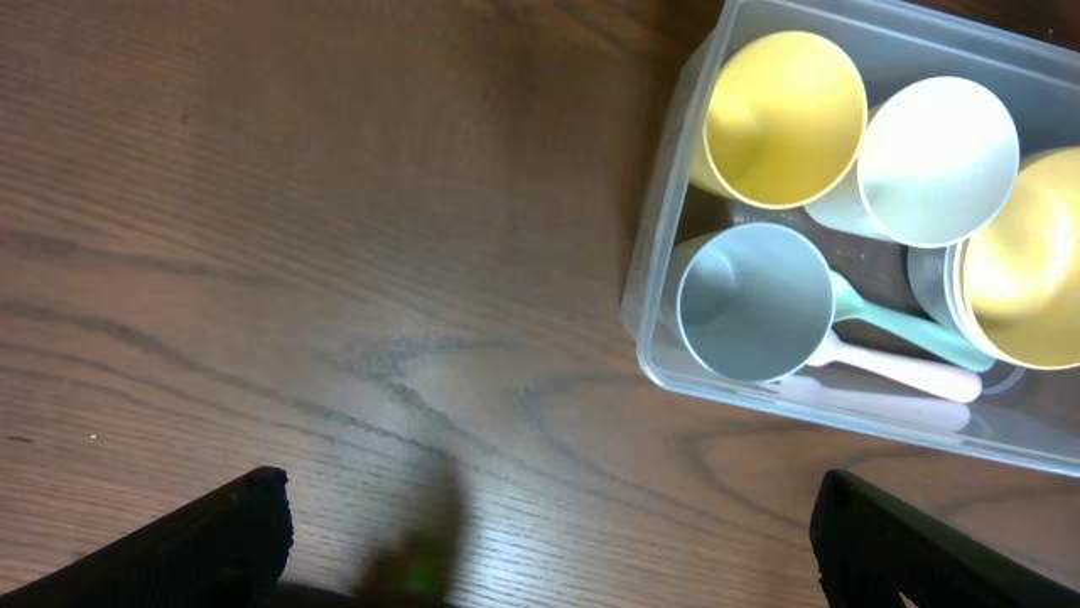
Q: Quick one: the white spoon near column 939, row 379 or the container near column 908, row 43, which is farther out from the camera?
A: white spoon
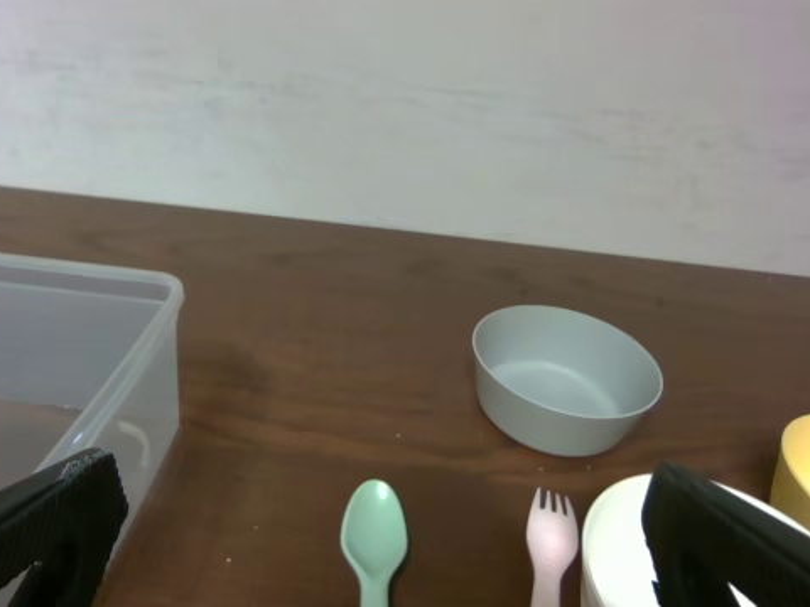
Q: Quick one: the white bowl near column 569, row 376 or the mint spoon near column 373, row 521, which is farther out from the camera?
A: white bowl
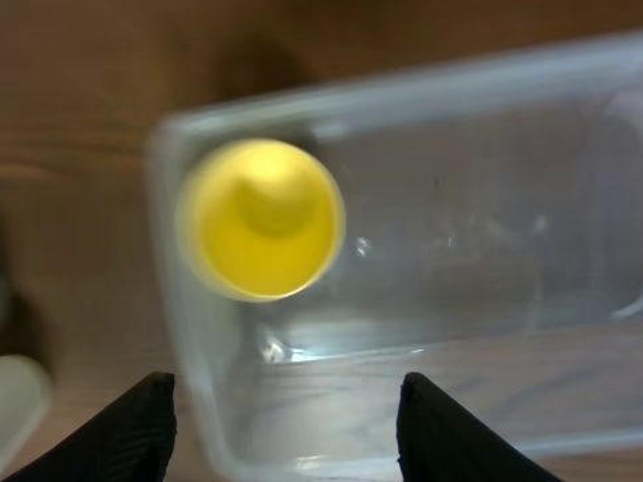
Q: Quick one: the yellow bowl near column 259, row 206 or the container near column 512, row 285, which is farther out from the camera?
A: container
